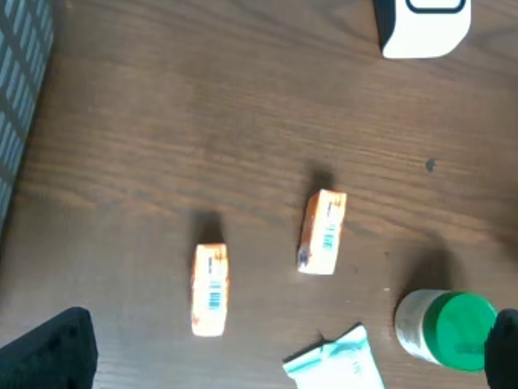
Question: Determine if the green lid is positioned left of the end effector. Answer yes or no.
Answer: No

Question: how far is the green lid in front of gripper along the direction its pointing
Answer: 25.6cm

